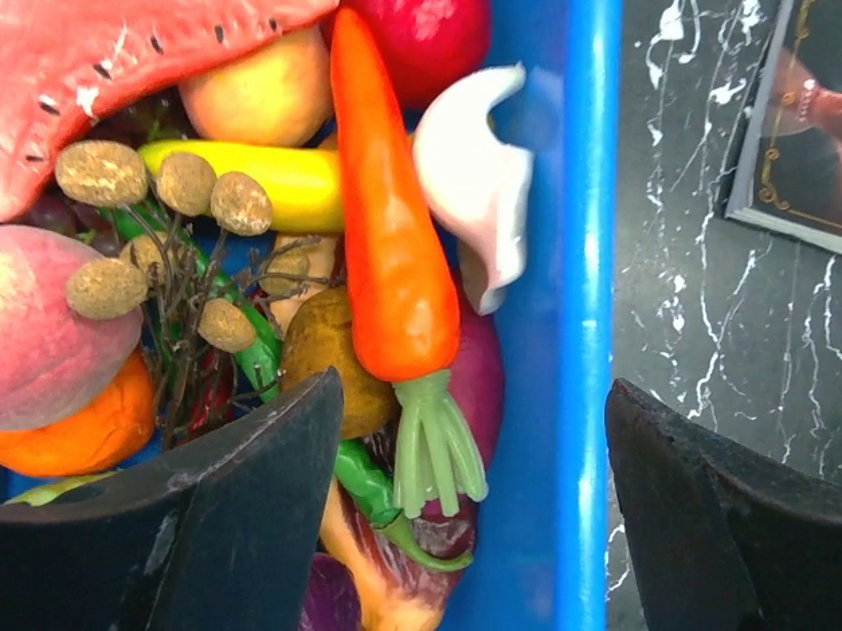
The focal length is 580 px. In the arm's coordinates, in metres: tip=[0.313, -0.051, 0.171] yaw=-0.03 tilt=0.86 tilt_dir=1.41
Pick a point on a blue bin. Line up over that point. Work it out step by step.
Blue bin: at (533, 584)
Where the gripper would land: (450, 363)
Gap right in the picture ≈ 0.029 m
Gap up in the picture ≈ -0.082 m
Picture right, in the arm's axes = (cos(yaw), sin(yaw)) = (cos(-0.03), sin(-0.03)) = (1.000, -0.030)
Picture up, in the arm's axes = (-sin(yaw), cos(yaw)) = (0.030, 1.000)
Move = gap right × picture right + gap up × picture up = 0.029 × (1.000, -0.030) + (-0.082) × (0.030, 1.000) = (0.027, -0.083) m
New position = tip + move = (0.313, -0.051) + (0.027, -0.083) = (0.340, -0.134) m
Distance to move = √(0.027² + (-0.083)²) = 0.087 m
Lined up already (within 0.02 m)? 0.087 ≥ 0.02, so no
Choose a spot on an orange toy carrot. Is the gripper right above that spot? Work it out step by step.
Orange toy carrot: at (399, 281)
Where the gripper would land: (450, 363)
Gap right in the picture ≈ -0.019 m
Gap up in the picture ≈ 0.029 m
Picture right, in the arm's axes = (cos(yaw), sin(yaw)) = (cos(-0.03), sin(-0.03)) = (1.000, -0.030)
Picture up, in the arm's axes = (-sin(yaw), cos(yaw)) = (0.030, 1.000)
Move = gap right × picture right + gap up × picture up = -0.019 × (1.000, -0.030) + 0.029 × (0.030, 1.000) = (-0.018, 0.030) m
New position = tip + move = (0.313, -0.051) + (-0.018, 0.030) = (0.295, -0.021) m
Distance to move = √((-0.018)² + 0.030²) = 0.035 m
Lined up (within 0.02 m)? 0.035 ≥ 0.02, so no
